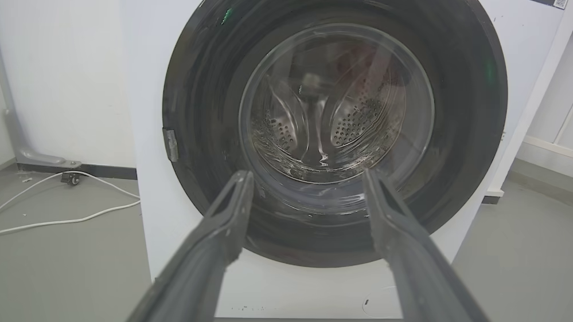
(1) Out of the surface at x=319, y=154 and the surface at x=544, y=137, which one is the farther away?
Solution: the surface at x=544, y=137
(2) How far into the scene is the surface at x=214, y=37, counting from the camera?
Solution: roughly 14.0 inches
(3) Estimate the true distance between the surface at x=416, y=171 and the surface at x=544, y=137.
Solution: roughly 65.4 inches
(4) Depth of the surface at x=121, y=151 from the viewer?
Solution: roughly 43.6 inches
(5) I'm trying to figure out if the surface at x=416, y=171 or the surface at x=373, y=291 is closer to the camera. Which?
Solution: the surface at x=416, y=171
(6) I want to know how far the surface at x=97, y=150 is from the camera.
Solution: roughly 43.5 inches
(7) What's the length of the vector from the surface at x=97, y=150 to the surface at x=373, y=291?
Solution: roughly 42.3 inches
